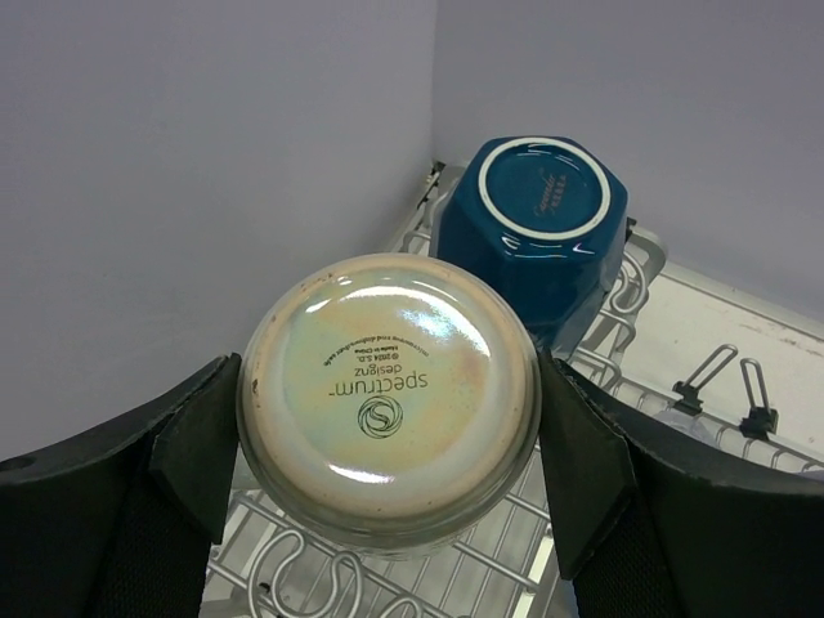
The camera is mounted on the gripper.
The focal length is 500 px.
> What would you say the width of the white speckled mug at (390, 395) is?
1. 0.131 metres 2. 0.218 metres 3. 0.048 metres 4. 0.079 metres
4
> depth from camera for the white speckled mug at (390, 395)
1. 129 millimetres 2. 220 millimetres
1
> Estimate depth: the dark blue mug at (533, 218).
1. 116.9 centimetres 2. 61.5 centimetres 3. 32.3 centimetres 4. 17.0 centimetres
4
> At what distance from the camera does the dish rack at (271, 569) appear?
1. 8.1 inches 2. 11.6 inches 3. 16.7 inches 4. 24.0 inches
3
